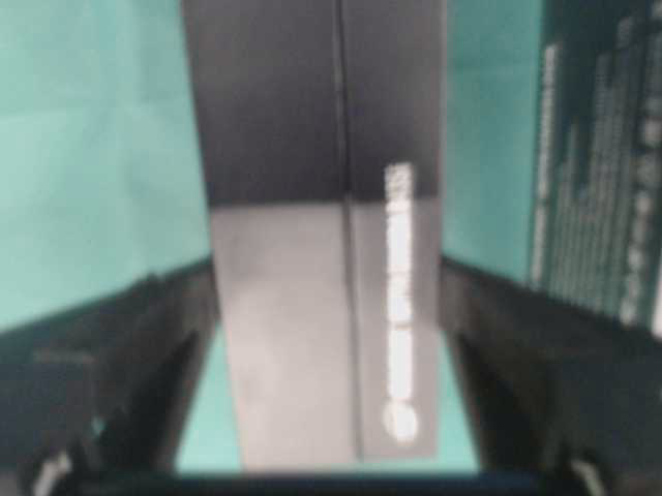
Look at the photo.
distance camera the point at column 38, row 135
Looks like 211mm.

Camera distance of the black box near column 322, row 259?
Its depth is about 142mm.

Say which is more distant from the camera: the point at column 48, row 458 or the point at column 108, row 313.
The point at column 108, row 313 is farther.

